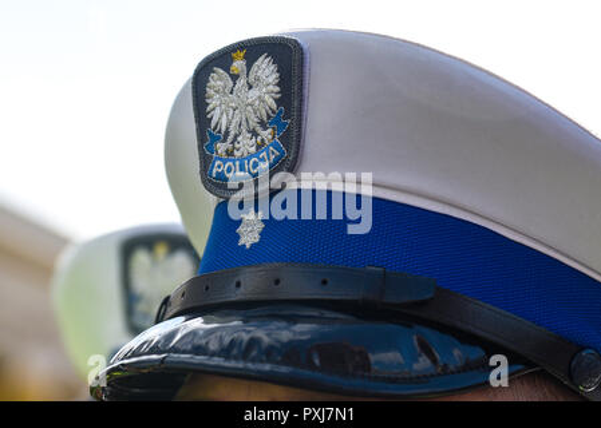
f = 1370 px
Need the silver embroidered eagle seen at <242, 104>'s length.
4.9 centimeters.
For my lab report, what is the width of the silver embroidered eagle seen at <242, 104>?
3.2 centimeters.
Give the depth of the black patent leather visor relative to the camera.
54.8 centimeters.
